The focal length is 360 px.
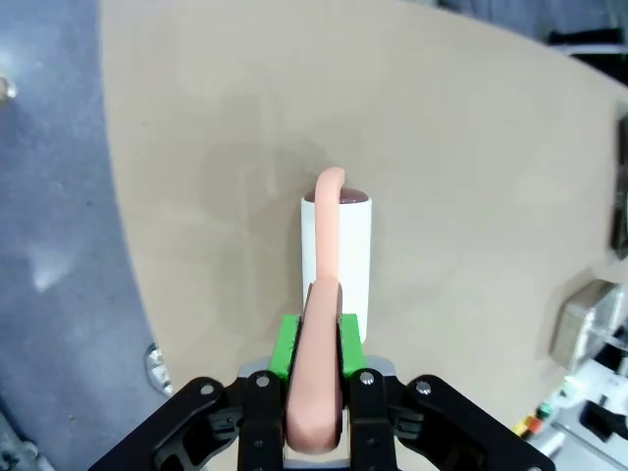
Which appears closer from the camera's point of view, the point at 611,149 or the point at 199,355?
the point at 199,355

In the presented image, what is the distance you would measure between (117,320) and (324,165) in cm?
106.6

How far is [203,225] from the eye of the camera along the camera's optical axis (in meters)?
0.22

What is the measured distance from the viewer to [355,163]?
0.25 m

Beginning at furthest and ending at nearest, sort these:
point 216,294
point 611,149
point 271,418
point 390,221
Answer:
point 611,149 > point 390,221 > point 216,294 > point 271,418

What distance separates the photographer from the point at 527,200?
0.35 meters

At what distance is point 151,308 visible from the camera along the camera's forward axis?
0.22 m

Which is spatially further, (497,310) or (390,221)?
(497,310)

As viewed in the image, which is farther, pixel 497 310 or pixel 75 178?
pixel 75 178

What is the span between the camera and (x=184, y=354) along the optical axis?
0.23 metres

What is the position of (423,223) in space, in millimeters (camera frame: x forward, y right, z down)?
(290, 92, -15)

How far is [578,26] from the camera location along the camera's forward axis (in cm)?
166.9

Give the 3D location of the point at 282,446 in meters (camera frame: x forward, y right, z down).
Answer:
(0.083, -0.008, 0.054)

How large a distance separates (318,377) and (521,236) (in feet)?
1.12

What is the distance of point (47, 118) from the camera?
78.8cm

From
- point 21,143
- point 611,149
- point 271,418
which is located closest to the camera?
point 271,418

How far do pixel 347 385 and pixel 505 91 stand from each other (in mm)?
324

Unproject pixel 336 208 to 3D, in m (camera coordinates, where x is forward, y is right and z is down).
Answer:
(0.176, 0.011, -0.016)

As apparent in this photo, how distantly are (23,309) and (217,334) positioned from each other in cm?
110.0

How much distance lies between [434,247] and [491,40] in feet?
0.69

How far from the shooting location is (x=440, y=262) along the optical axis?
31.0cm

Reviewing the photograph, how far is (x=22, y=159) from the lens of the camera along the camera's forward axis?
781 mm

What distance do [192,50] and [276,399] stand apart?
195 mm
